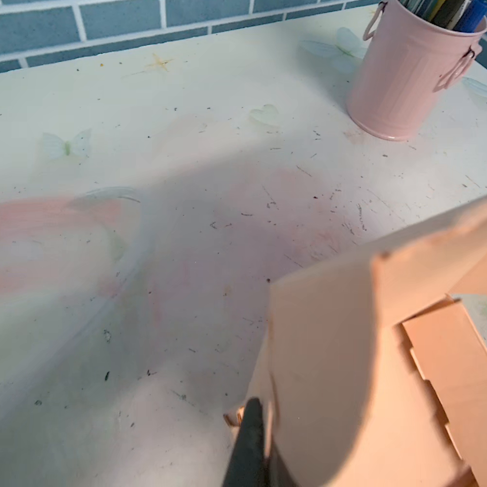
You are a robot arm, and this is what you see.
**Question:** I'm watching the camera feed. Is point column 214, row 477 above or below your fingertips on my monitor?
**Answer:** below

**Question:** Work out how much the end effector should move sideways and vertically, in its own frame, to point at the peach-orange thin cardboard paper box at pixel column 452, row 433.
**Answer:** right 12.5 cm, down 12.2 cm

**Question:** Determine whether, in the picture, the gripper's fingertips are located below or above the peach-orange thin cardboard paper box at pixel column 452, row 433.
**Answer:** above

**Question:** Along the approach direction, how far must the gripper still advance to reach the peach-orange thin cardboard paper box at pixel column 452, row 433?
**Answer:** approximately 7.0 cm

